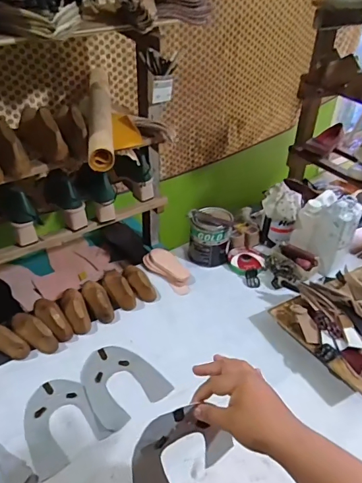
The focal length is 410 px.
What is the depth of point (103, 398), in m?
0.803
